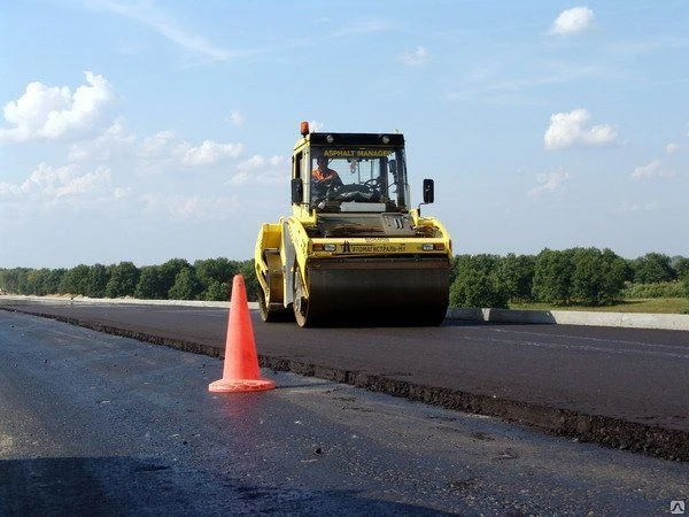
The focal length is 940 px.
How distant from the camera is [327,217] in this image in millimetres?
17359

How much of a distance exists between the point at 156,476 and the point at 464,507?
1.64 meters

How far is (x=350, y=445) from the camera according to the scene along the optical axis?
5508 millimetres

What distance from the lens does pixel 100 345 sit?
1511 centimetres

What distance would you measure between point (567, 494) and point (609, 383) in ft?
13.4

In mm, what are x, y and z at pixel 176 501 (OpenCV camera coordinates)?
(-752, 1085, 4180)

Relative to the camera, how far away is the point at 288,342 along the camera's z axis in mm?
13859

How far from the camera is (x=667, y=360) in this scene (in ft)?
33.6

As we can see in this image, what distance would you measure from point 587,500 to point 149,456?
2.46 meters

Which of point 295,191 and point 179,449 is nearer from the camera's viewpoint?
point 179,449

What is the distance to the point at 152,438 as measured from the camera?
591 centimetres

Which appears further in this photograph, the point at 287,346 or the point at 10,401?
the point at 287,346

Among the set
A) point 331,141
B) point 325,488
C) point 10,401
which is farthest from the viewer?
point 331,141

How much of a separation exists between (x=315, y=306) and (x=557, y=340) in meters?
4.68

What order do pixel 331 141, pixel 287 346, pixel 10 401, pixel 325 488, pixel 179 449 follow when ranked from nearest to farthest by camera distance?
pixel 325 488 → pixel 179 449 → pixel 10 401 → pixel 287 346 → pixel 331 141

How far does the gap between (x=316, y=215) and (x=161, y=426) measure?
11.0 metres

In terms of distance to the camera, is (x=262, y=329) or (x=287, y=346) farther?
(x=262, y=329)

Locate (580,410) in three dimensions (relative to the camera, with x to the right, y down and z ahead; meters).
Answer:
(1.59, 1.03, 6.30)

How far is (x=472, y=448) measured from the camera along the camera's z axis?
5.39 m

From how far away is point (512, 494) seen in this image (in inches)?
165

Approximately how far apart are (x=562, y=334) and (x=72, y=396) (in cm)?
933

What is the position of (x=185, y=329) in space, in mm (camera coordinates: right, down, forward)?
(-3292, 1462, 19359)

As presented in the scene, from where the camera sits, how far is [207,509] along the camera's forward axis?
13.2ft
